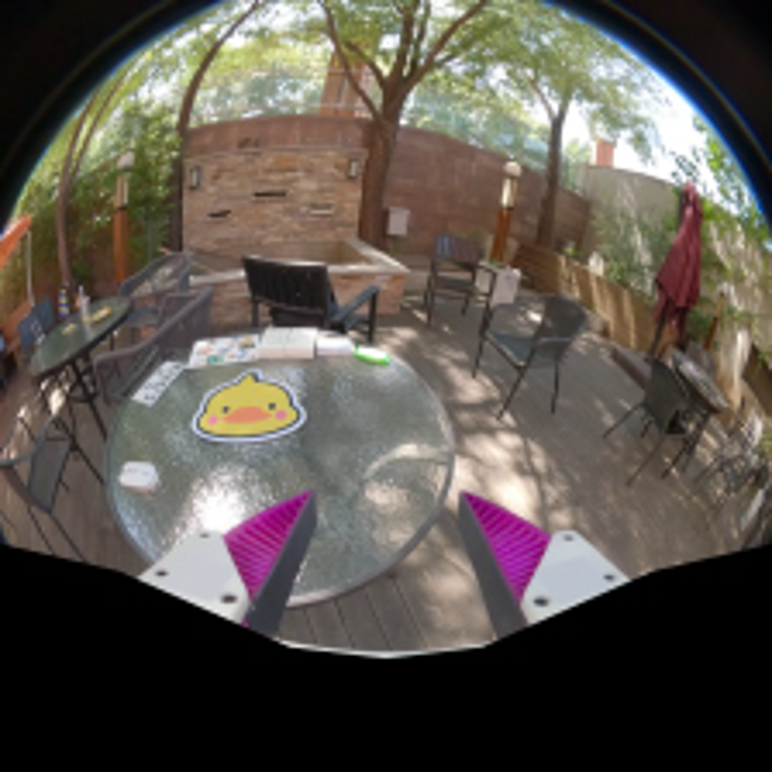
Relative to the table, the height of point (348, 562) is 0 cm.
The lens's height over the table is 42 cm.
